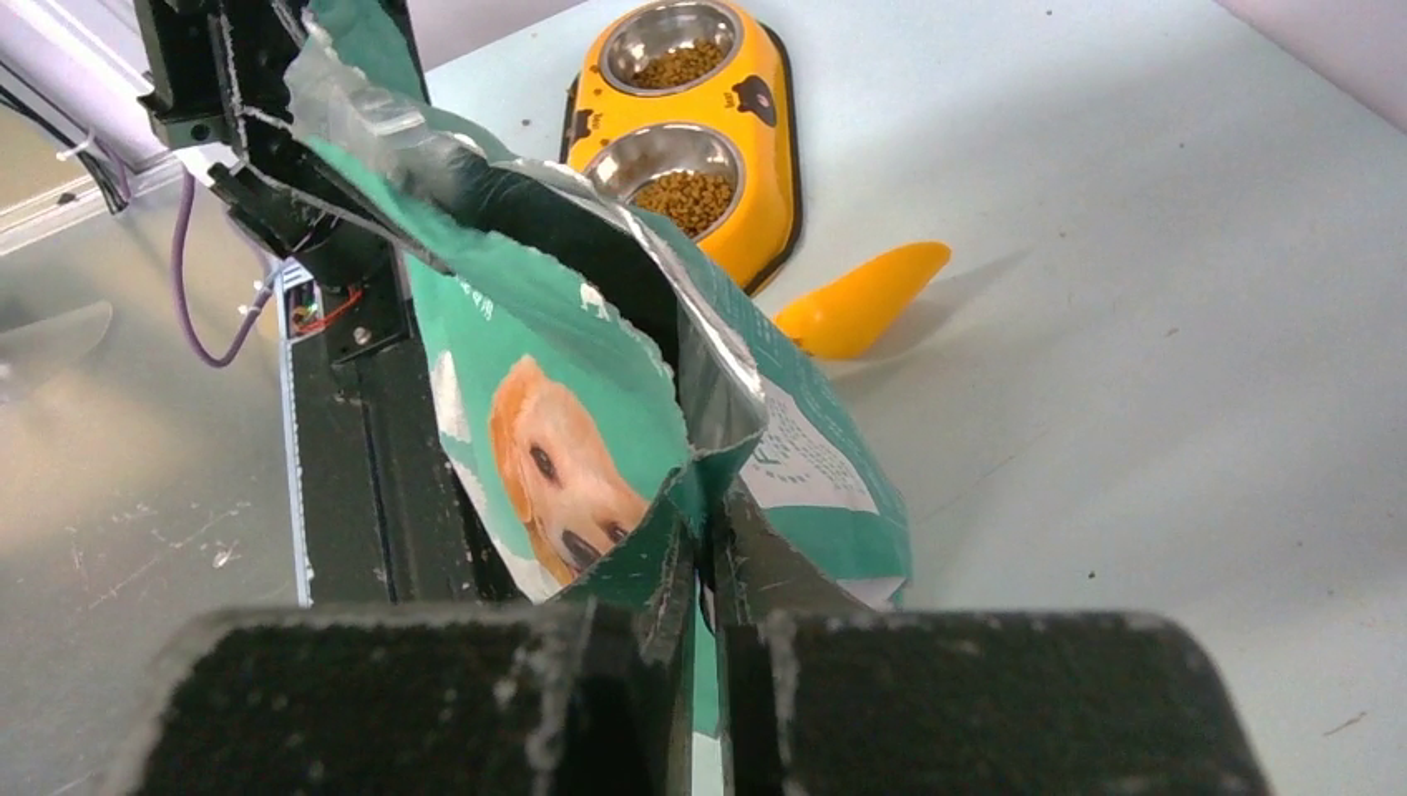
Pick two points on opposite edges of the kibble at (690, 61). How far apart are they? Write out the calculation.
Actual span ≈ 8.4 cm
Edge pixels: (636, 85), (720, 49)
Apparent span = √((720 − 636)² + (85 − 49)²) = 91 px
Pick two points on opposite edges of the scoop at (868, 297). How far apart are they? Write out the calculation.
Actual span ≈ 4.5 cm
Edge pixels: (854, 270), (885, 329)
Apparent span = √((885 − 854)² + (329 − 270)²) = 67 px
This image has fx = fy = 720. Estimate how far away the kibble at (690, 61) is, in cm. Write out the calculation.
Distance = focal length × actual span ÷ apparent span = 720 × 8.4 ÷ 91 = 66.5 cm
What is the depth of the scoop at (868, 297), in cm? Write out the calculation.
Distance = focal length × actual span ÷ apparent span = 720 × 4.5 ÷ 67 = 48.4 cm
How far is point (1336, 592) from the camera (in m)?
0.389
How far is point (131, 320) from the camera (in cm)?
68.0
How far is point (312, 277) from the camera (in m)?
0.659
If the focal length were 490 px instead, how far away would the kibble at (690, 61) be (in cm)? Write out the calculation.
Distance = focal length × actual span ÷ apparent span = 490 × 8.4 ÷ 91 = 45.2 cm
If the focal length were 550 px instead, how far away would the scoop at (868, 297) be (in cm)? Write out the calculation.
Distance = focal length × actual span ÷ apparent span = 550 × 4.5 ÷ 67 = 36.9 cm
